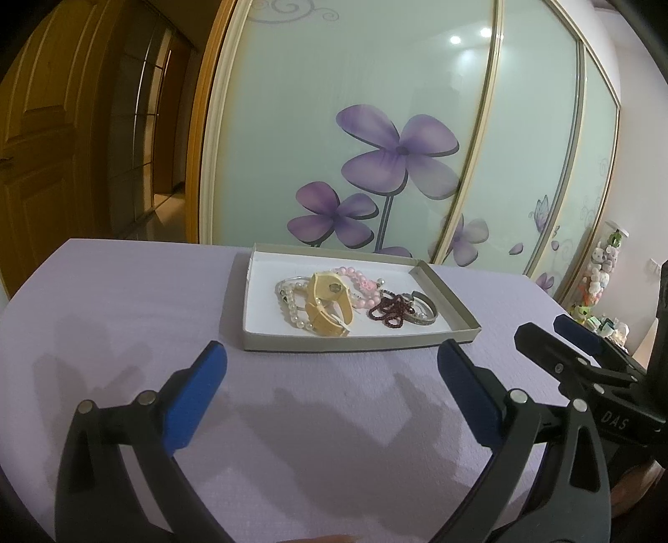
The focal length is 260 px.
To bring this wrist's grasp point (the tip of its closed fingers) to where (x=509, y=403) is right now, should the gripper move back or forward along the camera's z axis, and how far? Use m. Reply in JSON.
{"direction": "back", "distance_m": 0.074}

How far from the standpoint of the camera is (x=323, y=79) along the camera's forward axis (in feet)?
1.779

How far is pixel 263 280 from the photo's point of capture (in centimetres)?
33.8

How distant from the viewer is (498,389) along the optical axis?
0.064 m

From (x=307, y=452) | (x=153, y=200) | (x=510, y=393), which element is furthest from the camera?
(x=153, y=200)

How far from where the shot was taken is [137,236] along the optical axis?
5.912 feet

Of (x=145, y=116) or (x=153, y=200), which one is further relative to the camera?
(x=153, y=200)

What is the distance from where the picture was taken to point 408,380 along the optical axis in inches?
9.55

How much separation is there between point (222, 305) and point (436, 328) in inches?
10.97

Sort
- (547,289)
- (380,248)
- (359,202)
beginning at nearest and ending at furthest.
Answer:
(359,202) < (380,248) < (547,289)

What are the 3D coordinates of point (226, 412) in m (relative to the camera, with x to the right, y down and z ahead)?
(-0.086, 0.113, 0.173)

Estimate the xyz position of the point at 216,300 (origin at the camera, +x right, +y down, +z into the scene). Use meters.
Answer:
(-0.141, 0.034, 0.285)

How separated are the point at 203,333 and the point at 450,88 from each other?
90.4 cm

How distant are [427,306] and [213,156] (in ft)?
2.050

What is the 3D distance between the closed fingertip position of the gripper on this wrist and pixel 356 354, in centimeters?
14.4

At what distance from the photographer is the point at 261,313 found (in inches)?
11.15

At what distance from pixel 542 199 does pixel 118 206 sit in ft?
9.188

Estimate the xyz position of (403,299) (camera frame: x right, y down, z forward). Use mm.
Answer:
(104, 39, 367)

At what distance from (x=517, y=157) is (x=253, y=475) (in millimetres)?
1247

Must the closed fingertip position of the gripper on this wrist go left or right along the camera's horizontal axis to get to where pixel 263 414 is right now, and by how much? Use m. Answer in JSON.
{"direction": "left", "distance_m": 0.057}

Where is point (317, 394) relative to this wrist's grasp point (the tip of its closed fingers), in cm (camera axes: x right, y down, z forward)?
(-1.3, 7.3, 8.0)

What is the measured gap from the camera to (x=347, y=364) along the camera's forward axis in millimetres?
248

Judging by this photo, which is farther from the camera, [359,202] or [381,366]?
[359,202]

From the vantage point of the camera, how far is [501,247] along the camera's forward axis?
1062 mm

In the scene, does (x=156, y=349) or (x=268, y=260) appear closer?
(x=156, y=349)

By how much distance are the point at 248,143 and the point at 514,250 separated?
1302mm

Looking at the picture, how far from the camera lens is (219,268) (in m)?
0.343
